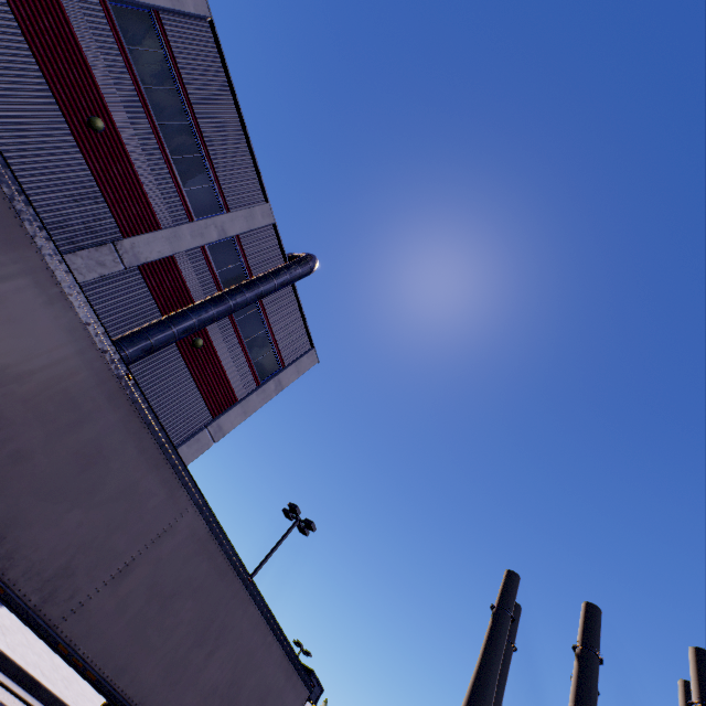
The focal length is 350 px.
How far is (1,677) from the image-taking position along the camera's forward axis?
698 cm

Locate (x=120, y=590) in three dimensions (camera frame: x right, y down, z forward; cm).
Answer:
(-400, 409, 607)

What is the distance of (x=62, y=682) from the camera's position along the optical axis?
9047 mm

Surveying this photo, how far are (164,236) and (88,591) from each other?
38.4 feet

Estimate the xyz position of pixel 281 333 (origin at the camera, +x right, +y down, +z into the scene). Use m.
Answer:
(-3.78, -1.03, 18.77)

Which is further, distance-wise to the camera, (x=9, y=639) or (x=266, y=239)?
(x=266, y=239)

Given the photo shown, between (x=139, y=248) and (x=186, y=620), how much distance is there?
11624mm

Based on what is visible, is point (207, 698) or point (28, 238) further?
point (207, 698)

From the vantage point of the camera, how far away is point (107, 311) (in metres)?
12.3

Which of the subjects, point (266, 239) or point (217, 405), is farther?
point (266, 239)

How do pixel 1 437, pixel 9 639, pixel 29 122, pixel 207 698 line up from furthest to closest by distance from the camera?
pixel 29 122
pixel 9 639
pixel 207 698
pixel 1 437

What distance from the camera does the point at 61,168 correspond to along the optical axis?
36.1 ft

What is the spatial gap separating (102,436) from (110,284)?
871 centimetres

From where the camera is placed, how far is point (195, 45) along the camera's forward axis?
14.0 metres

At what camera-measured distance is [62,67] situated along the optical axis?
10852mm

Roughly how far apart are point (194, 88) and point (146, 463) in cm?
1503

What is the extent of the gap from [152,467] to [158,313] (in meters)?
8.97

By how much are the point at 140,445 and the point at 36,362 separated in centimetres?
204

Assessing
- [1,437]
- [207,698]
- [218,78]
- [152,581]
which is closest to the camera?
[1,437]

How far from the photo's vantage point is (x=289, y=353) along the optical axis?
1931 centimetres

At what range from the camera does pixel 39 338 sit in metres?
5.09

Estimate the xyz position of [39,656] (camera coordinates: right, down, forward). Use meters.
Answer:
(-7.95, 7.70, 8.95)

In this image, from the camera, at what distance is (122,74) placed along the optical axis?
12141 mm
